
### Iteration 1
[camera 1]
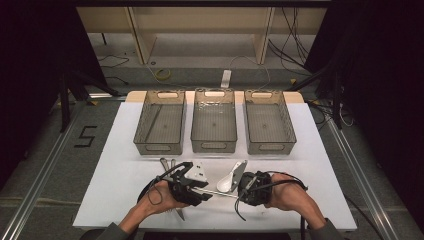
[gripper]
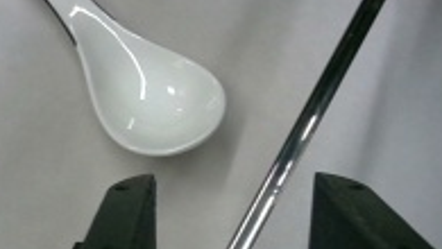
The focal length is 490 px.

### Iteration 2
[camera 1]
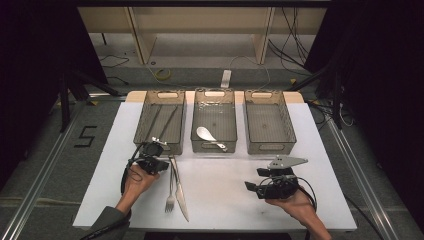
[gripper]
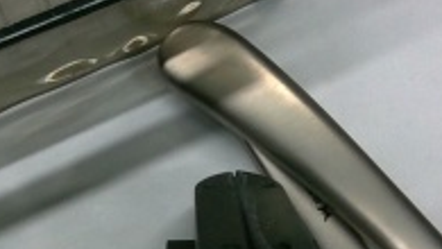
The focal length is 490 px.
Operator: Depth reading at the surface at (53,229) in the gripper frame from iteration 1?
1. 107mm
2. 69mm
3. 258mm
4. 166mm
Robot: 4. 166mm
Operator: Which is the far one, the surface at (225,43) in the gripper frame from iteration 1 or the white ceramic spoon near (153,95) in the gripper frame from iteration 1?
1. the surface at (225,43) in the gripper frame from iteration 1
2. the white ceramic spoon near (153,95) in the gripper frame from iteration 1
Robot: 1. the surface at (225,43) in the gripper frame from iteration 1
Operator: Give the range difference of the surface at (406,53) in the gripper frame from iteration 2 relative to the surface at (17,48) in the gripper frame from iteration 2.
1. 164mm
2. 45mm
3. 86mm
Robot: 2. 45mm
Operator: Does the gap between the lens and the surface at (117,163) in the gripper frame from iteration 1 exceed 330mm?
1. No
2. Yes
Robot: 1. No
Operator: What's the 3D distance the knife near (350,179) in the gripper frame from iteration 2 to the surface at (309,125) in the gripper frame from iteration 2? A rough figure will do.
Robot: 13mm
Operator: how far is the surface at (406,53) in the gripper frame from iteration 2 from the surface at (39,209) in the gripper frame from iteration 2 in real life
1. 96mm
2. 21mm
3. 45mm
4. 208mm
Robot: 1. 96mm
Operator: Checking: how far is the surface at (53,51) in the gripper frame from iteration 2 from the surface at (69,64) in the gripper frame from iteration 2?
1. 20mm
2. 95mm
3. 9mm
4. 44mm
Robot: 3. 9mm
